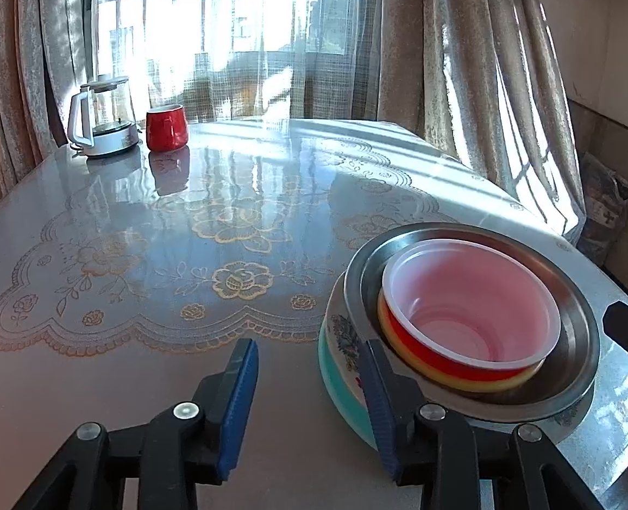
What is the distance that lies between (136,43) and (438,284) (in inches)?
47.82

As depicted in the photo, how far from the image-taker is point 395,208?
45.0cm

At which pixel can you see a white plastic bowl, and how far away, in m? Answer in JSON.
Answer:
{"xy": [473, 293], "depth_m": 0.224}

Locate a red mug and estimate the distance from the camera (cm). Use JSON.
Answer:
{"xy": [166, 127], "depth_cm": 57.5}

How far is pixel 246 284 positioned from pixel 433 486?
0.262 metres

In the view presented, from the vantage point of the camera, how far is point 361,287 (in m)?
0.195

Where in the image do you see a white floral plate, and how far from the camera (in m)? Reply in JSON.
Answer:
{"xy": [344, 337], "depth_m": 0.192}

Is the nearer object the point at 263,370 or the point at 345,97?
the point at 263,370

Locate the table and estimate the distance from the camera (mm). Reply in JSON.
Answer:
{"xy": [147, 396], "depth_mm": 192}

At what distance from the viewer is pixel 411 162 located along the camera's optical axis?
633mm

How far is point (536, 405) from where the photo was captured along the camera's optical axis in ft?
0.395

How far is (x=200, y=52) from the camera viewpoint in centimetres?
95.7

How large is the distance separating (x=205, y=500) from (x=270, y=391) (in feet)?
0.287

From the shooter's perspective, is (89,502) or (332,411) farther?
(332,411)

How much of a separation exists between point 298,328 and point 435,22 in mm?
1023

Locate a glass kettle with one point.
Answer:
(104, 119)

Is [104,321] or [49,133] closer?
[104,321]

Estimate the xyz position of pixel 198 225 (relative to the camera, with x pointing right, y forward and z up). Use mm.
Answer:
(-137, 379, 36)

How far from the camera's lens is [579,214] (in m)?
1.185

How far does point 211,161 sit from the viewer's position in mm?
563

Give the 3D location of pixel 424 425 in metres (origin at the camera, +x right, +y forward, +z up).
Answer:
(0.027, 0.072, -0.042)

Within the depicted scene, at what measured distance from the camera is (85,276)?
11.25 inches

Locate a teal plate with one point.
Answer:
(337, 385)
